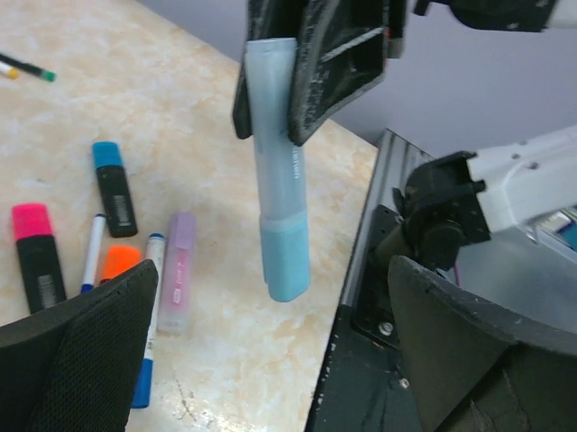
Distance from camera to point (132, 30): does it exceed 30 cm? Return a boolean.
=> True
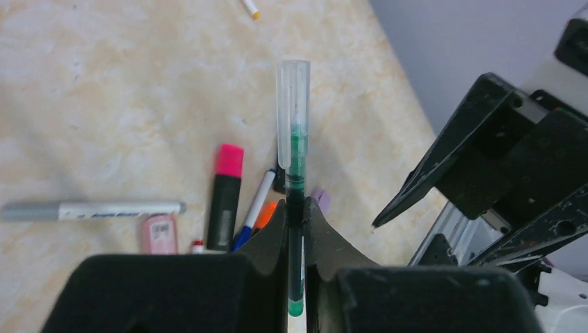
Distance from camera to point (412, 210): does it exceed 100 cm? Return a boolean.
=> False
